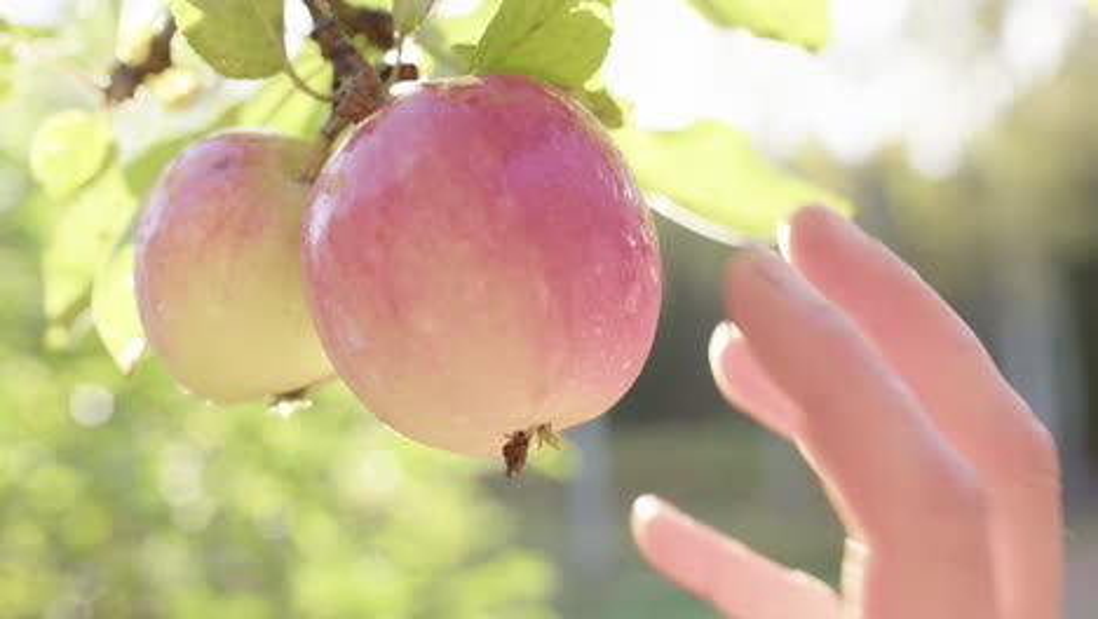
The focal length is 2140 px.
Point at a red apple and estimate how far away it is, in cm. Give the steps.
Pixel: (482, 263)
Edge pixels: (430, 85), (529, 427)
Apparent size = √((529 - 430)² + (427 - 85)²) = 356 px
True size ≈ 6.3 cm
Distance from the camera = focal length × true size / apparent size = 2140 × 6.3 / 356 = 37.9 cm
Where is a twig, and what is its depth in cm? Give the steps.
Pixel: (144, 69)
Edge pixels: (109, 101), (174, 19)
Apparent size = √((174 - 109)² + (101 - 19)²) = 105 px
True size ≈ 2.5 cm
Distance from the camera = focal length × true size / apparent size = 2140 × 2.5 / 105 = 51.0 cm
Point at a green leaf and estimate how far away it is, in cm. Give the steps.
Pixel: (716, 181)
Edge pixels: (618, 144), (848, 212)
Apparent size = √((848 - 618)² + (212 - 144)²) = 240 px
True size ≈ 5.1 cm
Distance from the camera = focal length × true size / apparent size = 2140 × 5.1 / 240 = 45.5 cm
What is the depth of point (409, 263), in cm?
37.3
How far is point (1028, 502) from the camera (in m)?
0.382
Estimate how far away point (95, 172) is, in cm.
53.0
